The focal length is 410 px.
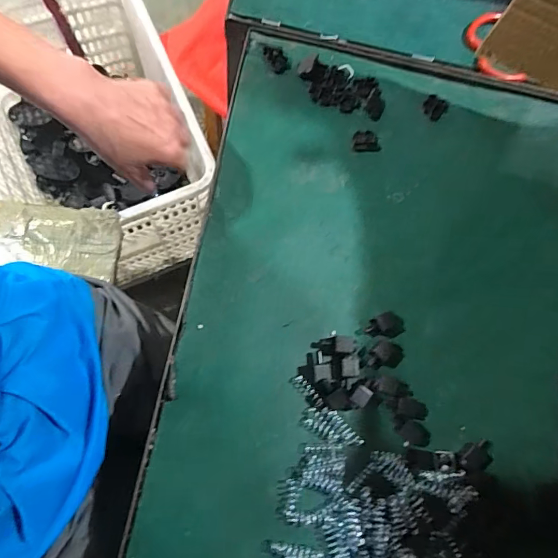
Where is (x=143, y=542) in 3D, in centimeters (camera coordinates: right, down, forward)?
(-13.0, 25.4, 37.7)

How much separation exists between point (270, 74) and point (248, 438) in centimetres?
43.1

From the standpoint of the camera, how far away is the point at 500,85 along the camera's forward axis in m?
0.539

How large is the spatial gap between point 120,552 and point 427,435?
32.6 centimetres

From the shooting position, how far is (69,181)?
1.038m

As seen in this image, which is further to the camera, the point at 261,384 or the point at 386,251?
the point at 386,251

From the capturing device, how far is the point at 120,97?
13.77 inches

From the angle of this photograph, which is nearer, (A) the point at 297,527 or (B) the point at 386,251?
(A) the point at 297,527

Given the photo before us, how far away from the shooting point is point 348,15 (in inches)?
22.27

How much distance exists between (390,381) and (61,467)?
0.337 m

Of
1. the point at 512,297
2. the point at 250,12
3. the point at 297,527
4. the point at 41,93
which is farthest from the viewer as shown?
the point at 250,12

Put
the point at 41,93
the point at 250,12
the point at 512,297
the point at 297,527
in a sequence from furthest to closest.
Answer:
the point at 250,12, the point at 512,297, the point at 297,527, the point at 41,93

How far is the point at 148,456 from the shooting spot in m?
0.403

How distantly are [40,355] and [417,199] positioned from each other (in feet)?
1.427

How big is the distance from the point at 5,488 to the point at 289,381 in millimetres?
268

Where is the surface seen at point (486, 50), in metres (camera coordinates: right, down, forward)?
(0.228, -0.251, 0.468)

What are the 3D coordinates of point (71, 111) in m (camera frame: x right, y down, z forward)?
(-0.165, -0.133, 0.327)

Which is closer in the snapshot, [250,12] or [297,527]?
[297,527]

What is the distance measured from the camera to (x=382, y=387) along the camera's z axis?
422mm

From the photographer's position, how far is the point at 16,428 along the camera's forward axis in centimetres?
34.2

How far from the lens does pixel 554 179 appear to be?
507 millimetres

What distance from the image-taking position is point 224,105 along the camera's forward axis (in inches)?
32.21

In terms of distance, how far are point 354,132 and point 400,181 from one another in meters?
0.082
